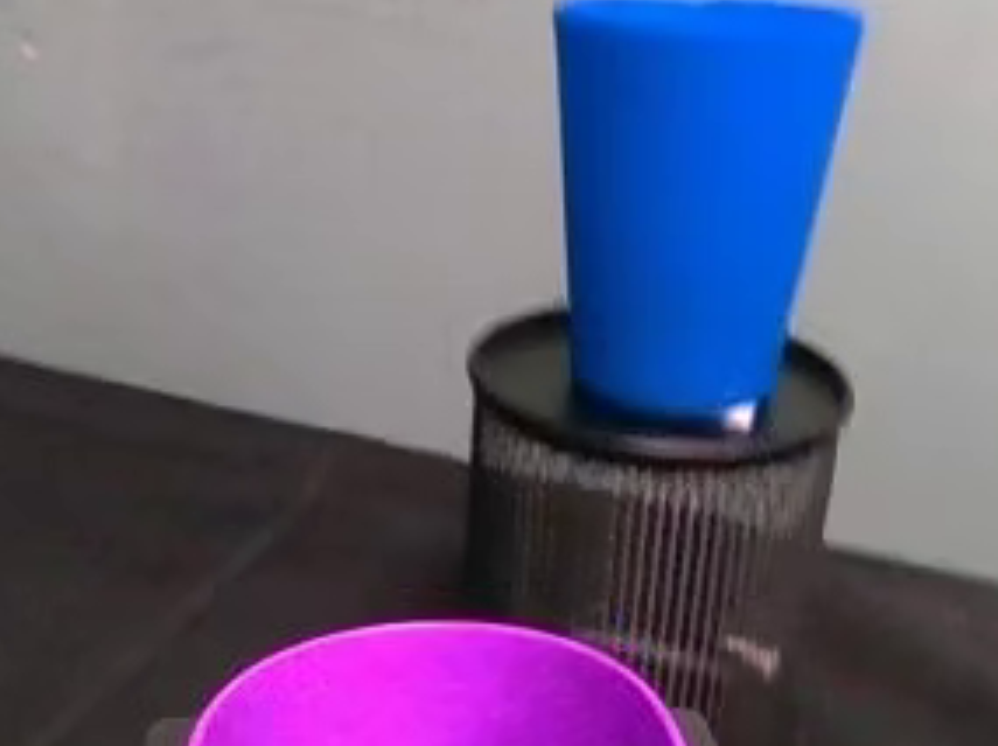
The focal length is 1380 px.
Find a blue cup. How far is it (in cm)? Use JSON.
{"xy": [698, 96], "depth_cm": 25.9}
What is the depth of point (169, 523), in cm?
43.8
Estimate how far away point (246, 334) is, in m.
0.84
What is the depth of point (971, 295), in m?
0.63
